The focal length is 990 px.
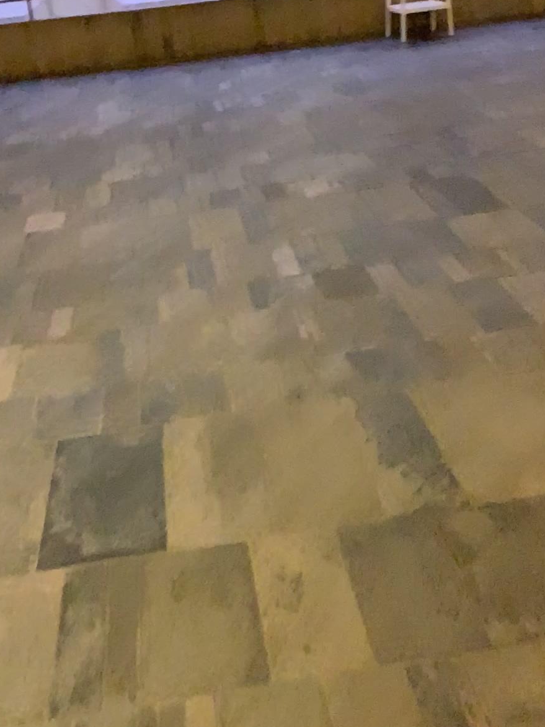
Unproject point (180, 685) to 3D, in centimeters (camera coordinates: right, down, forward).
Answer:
(-17, 60, 191)

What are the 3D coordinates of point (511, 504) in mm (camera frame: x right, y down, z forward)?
(555, 326, 2341)

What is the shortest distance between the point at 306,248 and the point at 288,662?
7.90 feet

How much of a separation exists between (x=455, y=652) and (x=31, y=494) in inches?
46.3

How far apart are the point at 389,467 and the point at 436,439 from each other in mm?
174

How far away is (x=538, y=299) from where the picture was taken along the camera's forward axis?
132 inches

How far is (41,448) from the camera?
280cm

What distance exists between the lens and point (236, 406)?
2892 millimetres

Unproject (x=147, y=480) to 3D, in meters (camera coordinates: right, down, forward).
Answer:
(-0.32, 0.30, 2.58)

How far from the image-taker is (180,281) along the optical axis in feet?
12.9

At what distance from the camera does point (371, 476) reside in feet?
8.21

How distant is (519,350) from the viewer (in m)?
3.03

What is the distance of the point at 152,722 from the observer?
1.83 metres

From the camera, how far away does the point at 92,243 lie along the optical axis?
4475mm

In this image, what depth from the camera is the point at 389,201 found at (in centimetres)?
460
